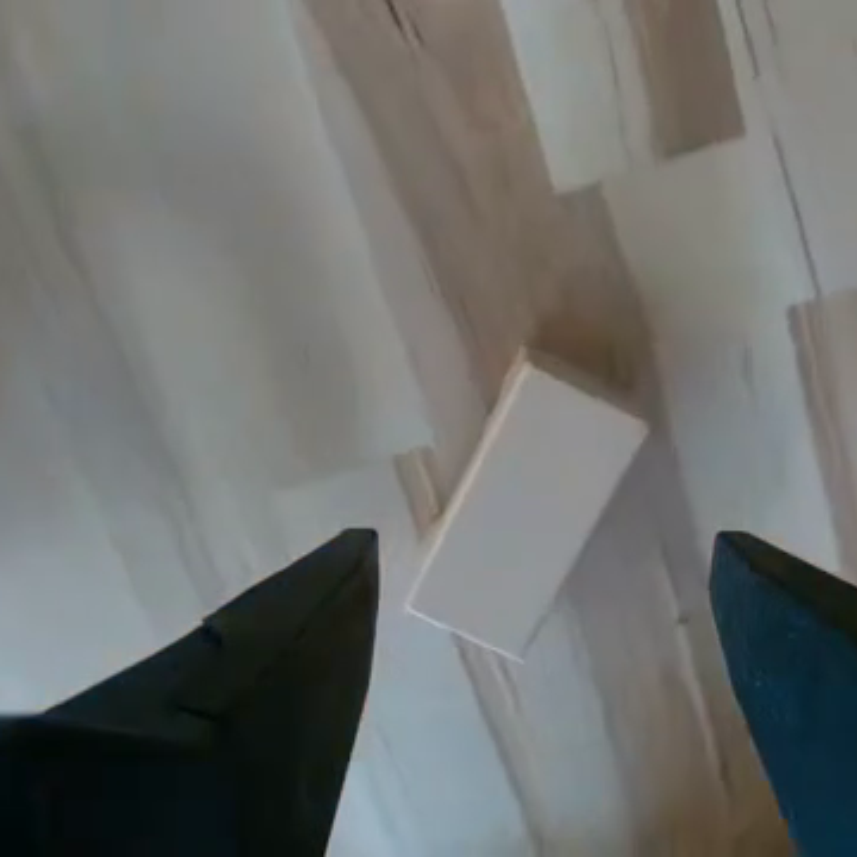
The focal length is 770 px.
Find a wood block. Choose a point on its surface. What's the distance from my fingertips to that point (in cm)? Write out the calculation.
Where the fingertips would meet: pixel (560, 571), depth ≈ 11.0 cm
Wood block: pixel (560, 443), depth ≈ 16.0 cm
Forward = object depth - fingertip depth = 16.0 - 11.0 = 5.0 cm
Right of the fingertips ≈ 0.5 cm
Down from the fingertips ≈ -1.8 cm
Straight-line distance = sqrt(forward^2 + right^2 + down^2) = sqrt(5.0^2 + 0.5^2 + (-1.8)^2) = 5.3 cm
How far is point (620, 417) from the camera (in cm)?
15.8
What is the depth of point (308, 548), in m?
0.199
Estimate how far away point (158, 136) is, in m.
0.175
